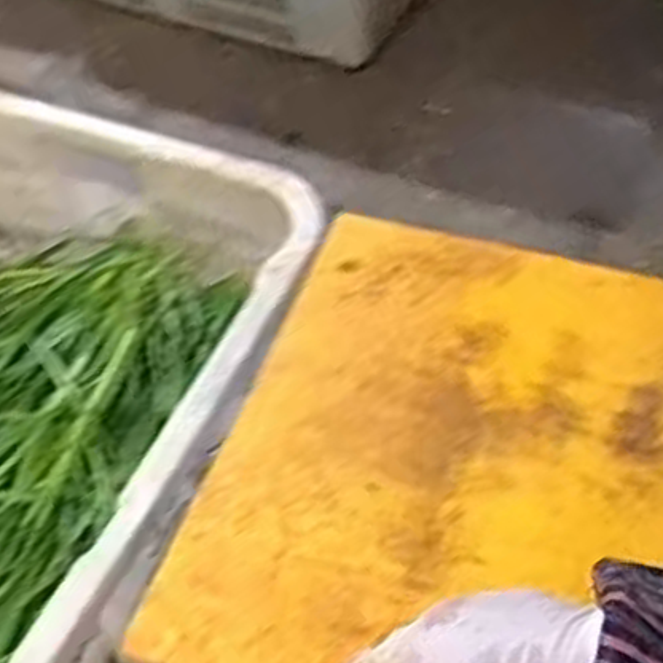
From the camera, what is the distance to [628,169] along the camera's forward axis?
5.529 ft

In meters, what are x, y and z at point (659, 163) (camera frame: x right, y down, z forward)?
(0.464, -0.236, 1.625)

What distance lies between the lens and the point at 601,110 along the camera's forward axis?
5.450ft

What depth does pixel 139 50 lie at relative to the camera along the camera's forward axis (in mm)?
1803

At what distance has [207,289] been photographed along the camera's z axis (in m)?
0.990

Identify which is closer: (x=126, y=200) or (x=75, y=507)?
(x=75, y=507)

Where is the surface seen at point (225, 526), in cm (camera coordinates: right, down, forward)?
(-6.2, 11.4, 66.1)

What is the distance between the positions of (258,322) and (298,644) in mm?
264

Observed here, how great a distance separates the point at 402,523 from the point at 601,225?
81.4cm

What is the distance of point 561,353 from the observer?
73.5cm

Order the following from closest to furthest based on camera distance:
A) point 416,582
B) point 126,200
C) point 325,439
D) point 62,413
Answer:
point 416,582
point 325,439
point 62,413
point 126,200

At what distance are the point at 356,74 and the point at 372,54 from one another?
0.033 meters

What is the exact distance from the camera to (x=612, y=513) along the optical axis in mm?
654

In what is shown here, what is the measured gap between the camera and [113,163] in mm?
996

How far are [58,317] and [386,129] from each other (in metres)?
0.767

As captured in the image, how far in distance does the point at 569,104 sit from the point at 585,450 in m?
1.119

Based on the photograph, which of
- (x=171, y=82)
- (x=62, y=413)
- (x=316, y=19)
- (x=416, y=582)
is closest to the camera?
(x=416, y=582)

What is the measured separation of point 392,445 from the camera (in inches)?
27.28

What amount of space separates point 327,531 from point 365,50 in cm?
106.4

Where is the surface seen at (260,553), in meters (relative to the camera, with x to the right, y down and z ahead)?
(-0.041, 0.128, 0.650)

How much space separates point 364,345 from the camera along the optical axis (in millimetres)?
752

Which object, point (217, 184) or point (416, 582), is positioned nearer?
point (416, 582)

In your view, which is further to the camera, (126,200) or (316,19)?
(316,19)
